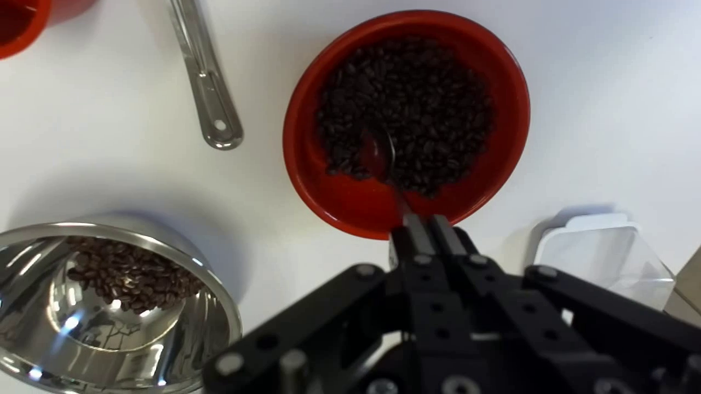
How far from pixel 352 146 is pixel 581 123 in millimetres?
190

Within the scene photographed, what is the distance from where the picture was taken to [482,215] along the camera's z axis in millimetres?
366

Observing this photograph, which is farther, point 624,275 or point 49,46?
point 624,275

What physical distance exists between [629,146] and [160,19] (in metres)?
0.376

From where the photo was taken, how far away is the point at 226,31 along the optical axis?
10.50 inches

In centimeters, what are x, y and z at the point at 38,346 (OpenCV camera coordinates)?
(-25.3, 12.2, 32.7)

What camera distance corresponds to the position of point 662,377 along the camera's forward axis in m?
0.095

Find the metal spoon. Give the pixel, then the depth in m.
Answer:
(380, 156), 0.273 m

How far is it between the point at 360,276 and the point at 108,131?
0.263 meters

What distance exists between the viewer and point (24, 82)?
0.272 meters

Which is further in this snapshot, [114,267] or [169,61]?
[114,267]

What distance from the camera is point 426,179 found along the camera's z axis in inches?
11.95

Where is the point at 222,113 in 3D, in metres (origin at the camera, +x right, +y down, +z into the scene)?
(-0.092, -0.061, 0.290)

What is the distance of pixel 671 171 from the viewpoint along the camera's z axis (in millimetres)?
359

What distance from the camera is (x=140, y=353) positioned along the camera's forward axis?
1.134 feet

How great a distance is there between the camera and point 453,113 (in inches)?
11.24

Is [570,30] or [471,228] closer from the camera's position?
[570,30]

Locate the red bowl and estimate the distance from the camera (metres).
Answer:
(351, 195), 0.302 metres

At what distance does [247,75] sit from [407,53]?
0.111 meters
